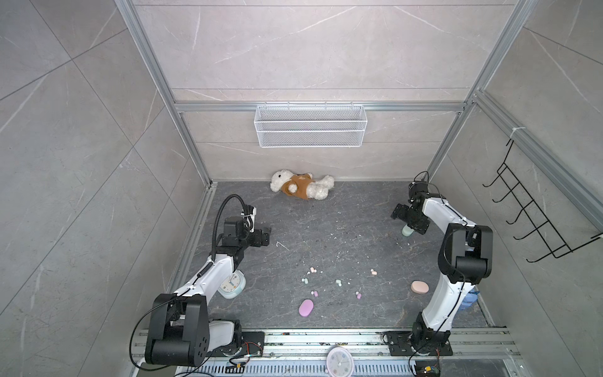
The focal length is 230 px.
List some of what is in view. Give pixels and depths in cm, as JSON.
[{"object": "purple earbud case", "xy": [306, 307], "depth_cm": 80.8}, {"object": "white wire mesh basket", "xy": [286, 129], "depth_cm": 95.8}, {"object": "pink earbud case", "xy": [417, 286], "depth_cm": 85.6}, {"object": "white teddy bear brown hoodie", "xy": [303, 185], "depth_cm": 109.2}]
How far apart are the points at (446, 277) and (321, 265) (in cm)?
47.0
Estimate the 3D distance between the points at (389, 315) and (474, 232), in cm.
43.6
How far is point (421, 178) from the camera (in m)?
1.27
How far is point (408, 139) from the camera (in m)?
1.08
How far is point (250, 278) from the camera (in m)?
0.89
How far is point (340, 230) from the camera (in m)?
1.04
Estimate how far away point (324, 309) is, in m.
0.82
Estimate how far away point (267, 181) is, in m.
1.23
